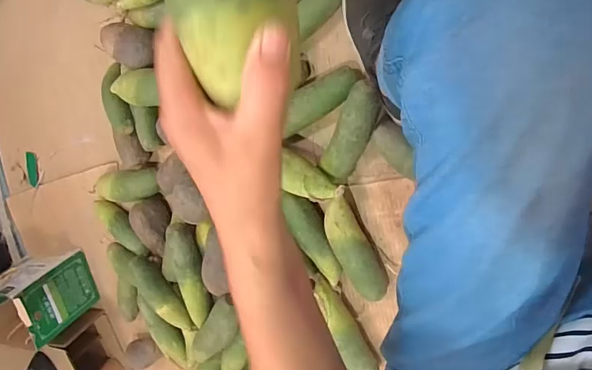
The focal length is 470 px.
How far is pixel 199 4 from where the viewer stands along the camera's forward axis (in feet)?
0.64

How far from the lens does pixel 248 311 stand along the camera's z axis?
0.28m

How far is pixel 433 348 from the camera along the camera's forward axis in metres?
0.31

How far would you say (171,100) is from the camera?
0.23 metres

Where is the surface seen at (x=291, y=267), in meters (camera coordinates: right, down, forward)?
(-0.004, 0.049, 0.278)

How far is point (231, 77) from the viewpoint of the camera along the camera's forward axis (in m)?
0.22

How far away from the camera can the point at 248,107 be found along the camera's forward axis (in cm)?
21.6

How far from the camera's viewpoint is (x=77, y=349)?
3.617 ft

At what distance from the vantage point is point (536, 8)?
16.8 cm

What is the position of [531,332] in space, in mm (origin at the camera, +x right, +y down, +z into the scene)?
(161, 106, 284)

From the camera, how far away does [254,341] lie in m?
0.29

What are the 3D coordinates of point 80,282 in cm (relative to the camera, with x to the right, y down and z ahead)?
(-59.8, 23.4, 113.2)
